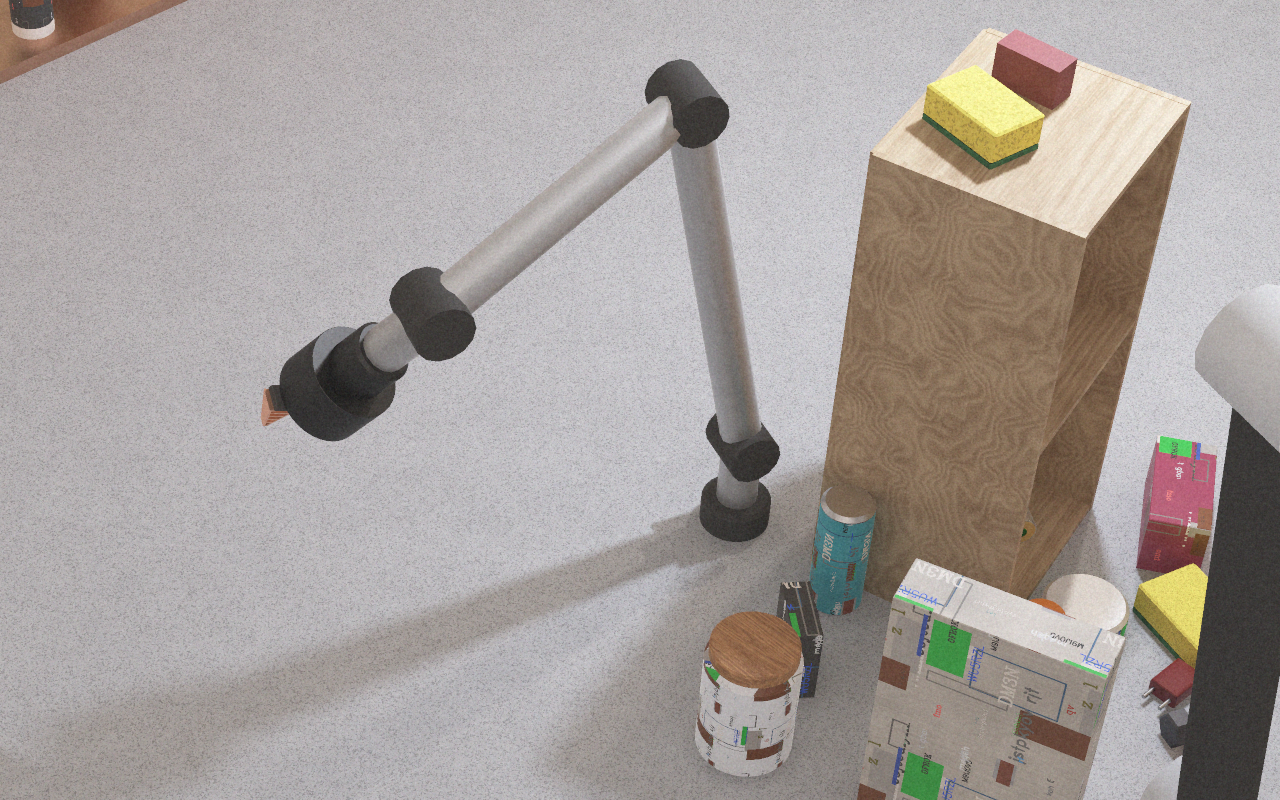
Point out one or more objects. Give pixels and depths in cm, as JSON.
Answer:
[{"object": "jar", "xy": [749, 694], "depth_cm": 227.8}, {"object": "can", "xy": [842, 548], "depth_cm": 244.7}]

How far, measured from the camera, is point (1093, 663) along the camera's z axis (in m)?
2.097

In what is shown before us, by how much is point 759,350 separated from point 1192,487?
49.6cm

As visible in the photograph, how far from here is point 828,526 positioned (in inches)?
95.97

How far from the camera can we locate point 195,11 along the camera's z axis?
3.213 m

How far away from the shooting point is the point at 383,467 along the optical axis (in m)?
2.631

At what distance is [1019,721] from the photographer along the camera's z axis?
216.0 centimetres

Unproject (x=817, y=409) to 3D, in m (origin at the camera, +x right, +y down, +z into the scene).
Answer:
(0.187, 0.010, 2.734)

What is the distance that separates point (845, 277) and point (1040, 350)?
0.669 metres

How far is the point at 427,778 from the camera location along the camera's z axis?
2.336 meters

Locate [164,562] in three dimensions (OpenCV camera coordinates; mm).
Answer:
(-461, 158, 2515)

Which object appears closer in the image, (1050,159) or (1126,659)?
(1050,159)

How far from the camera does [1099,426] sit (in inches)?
101.24

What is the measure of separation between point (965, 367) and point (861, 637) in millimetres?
329

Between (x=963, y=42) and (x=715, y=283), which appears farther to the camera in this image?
(x=963, y=42)

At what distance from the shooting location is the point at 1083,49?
10.710 ft

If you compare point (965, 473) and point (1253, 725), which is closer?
point (1253, 725)

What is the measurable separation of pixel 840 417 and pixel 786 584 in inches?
6.46
